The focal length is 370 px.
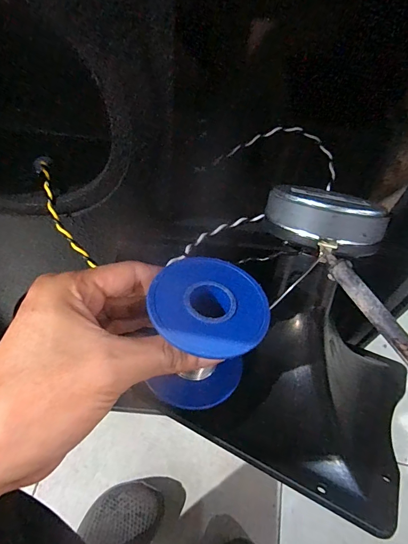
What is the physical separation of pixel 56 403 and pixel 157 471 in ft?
1.790

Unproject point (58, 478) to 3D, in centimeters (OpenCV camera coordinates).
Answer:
(-23.9, 33.9, 60.0)

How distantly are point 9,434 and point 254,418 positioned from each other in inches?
5.86

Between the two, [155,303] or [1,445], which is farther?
[155,303]

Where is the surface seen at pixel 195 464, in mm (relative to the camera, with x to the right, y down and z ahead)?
(-14, 333, 630)

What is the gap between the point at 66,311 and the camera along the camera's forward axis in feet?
0.571

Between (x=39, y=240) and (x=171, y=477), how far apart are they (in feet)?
1.543

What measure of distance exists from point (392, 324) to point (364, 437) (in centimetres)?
8.2

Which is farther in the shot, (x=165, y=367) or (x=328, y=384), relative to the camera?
(x=328, y=384)

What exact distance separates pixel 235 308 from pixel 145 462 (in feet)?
1.786

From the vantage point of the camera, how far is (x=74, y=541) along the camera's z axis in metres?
0.406

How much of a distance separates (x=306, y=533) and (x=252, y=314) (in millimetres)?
582

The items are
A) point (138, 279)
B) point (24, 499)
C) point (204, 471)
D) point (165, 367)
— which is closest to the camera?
point (165, 367)

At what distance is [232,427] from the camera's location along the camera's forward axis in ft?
0.778

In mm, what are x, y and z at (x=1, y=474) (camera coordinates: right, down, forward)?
(-82, 82, 148)

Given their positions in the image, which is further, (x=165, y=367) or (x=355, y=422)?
(x=355, y=422)

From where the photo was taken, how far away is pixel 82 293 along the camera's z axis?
18.5 cm

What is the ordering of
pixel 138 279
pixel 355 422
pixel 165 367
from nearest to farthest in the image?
1. pixel 165 367
2. pixel 138 279
3. pixel 355 422

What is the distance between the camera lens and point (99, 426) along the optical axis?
645 millimetres

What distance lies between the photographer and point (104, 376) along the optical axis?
0.162m

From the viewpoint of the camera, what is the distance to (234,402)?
246mm

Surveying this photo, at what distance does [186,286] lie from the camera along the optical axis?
0.642 feet

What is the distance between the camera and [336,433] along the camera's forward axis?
0.231 metres
